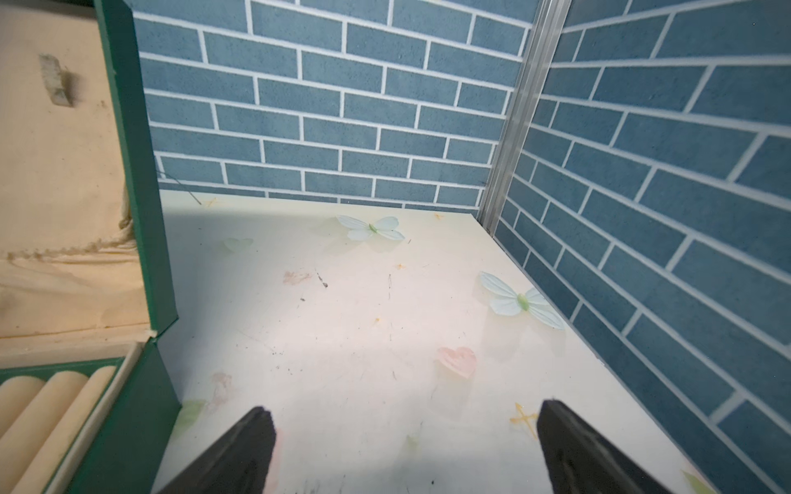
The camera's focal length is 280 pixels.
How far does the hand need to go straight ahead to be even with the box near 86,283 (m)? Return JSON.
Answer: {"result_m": 0.06}
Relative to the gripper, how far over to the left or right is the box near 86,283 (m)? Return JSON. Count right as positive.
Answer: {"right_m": -0.17}
